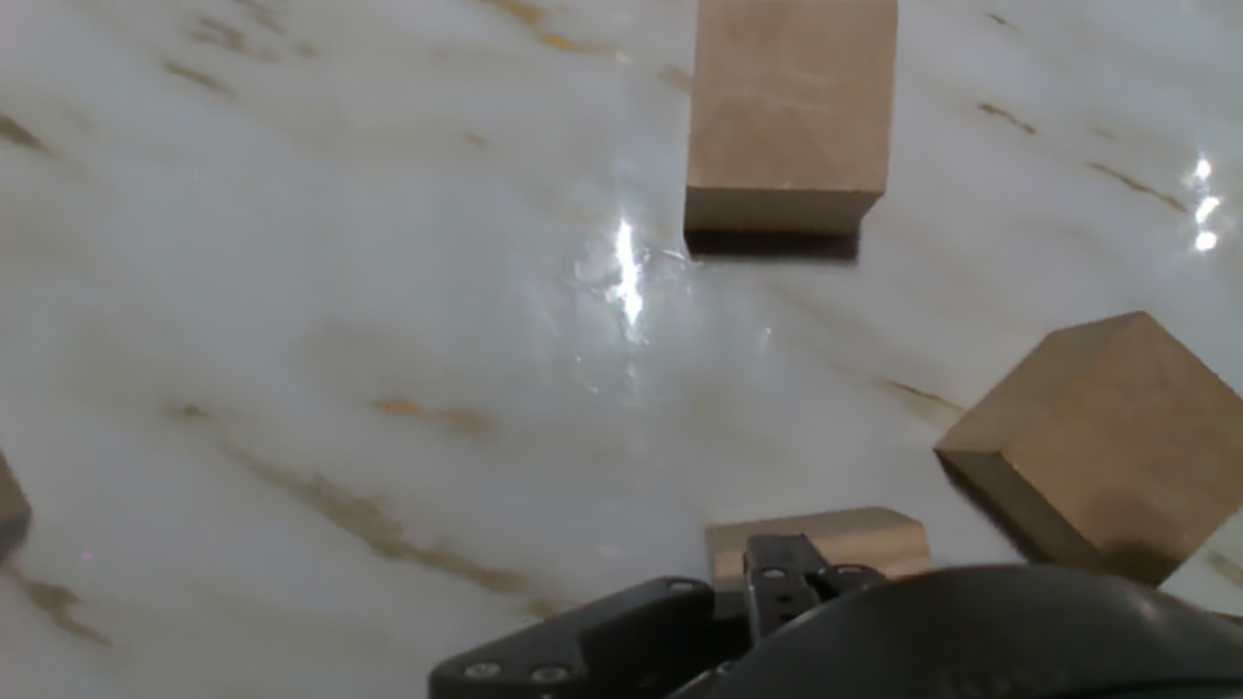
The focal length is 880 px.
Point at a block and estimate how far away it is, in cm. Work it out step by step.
Position in the image: (1094, 449)
Edge pixels: (1021, 361), (1203, 542)
Apparent size = √((1203 − 1021)² + (542 − 361)²) = 257 px
True size ≈ 7.7 cm
Distance = focal length × true size / apparent size = 880 × 7.7 / 257 = 26.4 cm
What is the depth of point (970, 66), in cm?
31.9
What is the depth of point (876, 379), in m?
0.310
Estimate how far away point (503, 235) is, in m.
0.318
